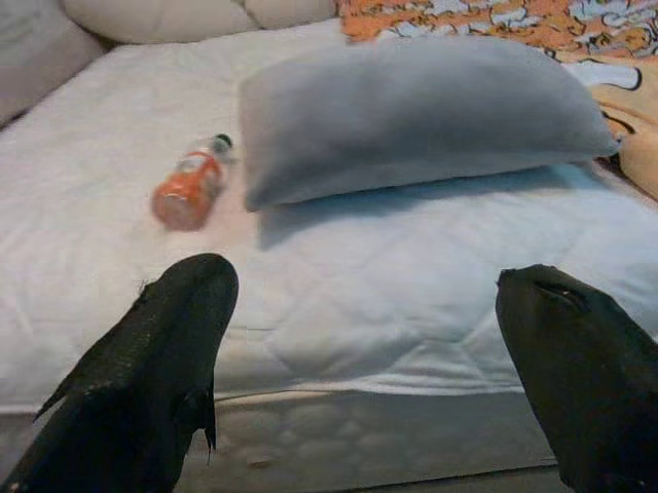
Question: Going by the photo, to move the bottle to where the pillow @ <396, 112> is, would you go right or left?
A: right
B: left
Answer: A

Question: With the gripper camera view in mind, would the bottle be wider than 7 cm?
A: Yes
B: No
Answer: B

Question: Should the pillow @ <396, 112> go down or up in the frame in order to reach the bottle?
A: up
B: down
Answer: B

